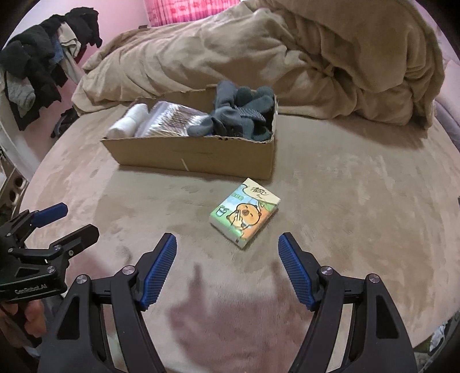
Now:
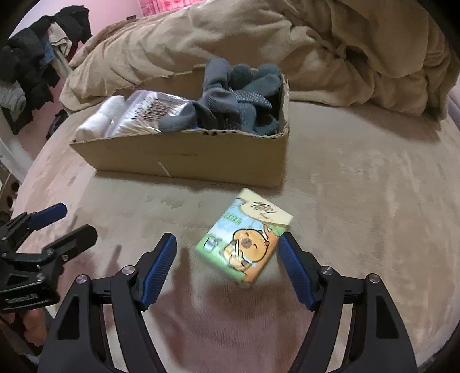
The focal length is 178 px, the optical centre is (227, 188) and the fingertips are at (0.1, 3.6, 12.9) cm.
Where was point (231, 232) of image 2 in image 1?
[235, 205]
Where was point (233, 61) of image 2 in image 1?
[238, 82]
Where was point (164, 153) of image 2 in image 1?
[186, 151]
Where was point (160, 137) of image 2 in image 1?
[186, 139]
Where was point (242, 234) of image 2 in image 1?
[243, 207]
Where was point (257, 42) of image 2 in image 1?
[257, 65]
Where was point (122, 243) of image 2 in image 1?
[147, 219]
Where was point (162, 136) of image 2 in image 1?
[188, 138]
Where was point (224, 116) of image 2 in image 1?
[231, 127]
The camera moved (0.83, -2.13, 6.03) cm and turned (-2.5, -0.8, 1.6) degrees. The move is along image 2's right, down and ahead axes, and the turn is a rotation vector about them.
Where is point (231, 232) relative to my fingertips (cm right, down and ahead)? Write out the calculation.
Match in image 1: (235, 205)
Lens distortion: small
Without the rotation = (235, 205) rotated by (2.5, 0.8, -1.6) degrees = (238, 197)
Shift in y = 197 - 232 = -35 px
Pixels from centre = 197 - 188 = 9 px
Depth = (focal length × move down - pixels from centre × move ahead) / shift = (178 × (-2.13) - 9 × 6.03) / (-35) = (-379.14 - 54.27) / (-35) = -433.41 / (-35) = 12.4 cm
Right of the camera = (x - centre x) × depth / focal length = (231 - 227) × 12.4 / 178 = 0.3 cm
Down from the camera = (y - centre y) × depth / focal length = (232 - 188) × 12.4 / 178 = 3.1 cm
From the fingertips = (right, down, depth) - fingertips = (0.3, 3.1, 12.4) - (0.1, 3.6, 12.9) = (0.2, -0.5, -0.5) cm
Between the fingers? yes
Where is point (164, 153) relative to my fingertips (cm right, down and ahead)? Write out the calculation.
Match in image 1: (186, 151)
Lens distortion: too large to triangulate
Depth by eye ≈ 14.2 cm
Right of the camera ≈ -5.4 cm
Down from the camera ≈ -3.0 cm
From the fingertips = (right, down, depth) - fingertips = (-5.4, -3.0, 14.2) - (0.1, 3.6, 12.9) = (-5.5, -6.6, 1.3) cm
Between the fingers? no
